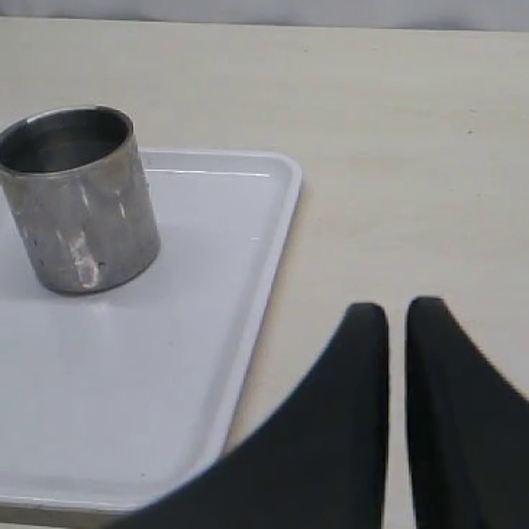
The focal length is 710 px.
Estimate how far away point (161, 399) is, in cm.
33.6
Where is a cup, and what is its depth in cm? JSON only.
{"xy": [97, 167], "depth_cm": 36.4}
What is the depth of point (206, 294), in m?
0.393
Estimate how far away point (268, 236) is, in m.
0.434
